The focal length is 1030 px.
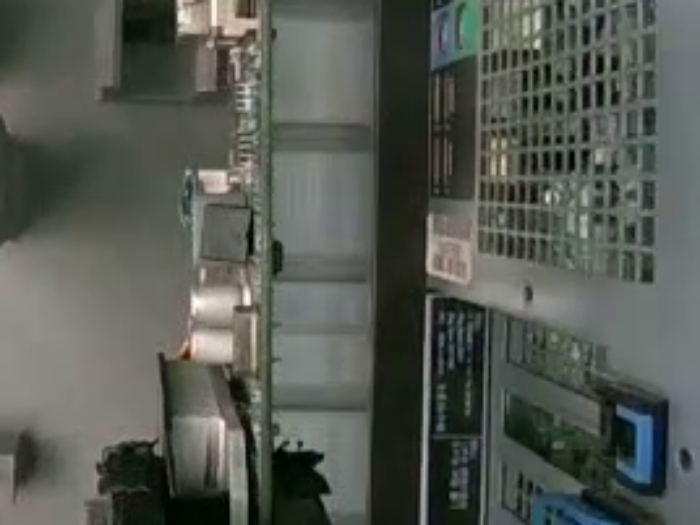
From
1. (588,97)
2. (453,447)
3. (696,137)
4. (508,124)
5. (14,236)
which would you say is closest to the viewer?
(696,137)

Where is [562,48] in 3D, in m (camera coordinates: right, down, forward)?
(0.043, -0.044, 0.220)

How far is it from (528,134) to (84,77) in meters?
0.131

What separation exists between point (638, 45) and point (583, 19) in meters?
0.024

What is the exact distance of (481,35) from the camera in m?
0.263

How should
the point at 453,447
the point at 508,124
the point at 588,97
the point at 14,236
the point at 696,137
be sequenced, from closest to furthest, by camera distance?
the point at 696,137, the point at 588,97, the point at 508,124, the point at 14,236, the point at 453,447

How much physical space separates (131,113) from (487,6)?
0.345 ft

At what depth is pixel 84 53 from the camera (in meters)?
0.291

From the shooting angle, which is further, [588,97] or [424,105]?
[424,105]

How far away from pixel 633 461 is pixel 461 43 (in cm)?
13.0

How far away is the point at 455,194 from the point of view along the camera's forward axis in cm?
28.2

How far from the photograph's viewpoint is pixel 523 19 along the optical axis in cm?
23.8

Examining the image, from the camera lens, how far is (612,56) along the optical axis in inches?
7.77

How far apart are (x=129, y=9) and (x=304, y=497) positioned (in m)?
0.164

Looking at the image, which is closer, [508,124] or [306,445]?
[508,124]

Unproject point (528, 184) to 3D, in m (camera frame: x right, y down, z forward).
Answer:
(0.038, -0.017, 0.235)

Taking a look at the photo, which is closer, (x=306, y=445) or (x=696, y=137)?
(x=696, y=137)

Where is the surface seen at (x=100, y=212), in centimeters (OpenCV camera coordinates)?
(-7.3, -1.4, 29.6)

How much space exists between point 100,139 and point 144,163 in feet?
0.049

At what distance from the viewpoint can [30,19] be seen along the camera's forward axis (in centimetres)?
28.7

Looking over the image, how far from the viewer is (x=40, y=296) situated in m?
0.294

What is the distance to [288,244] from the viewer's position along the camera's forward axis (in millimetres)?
313

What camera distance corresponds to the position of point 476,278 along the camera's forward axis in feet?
0.873
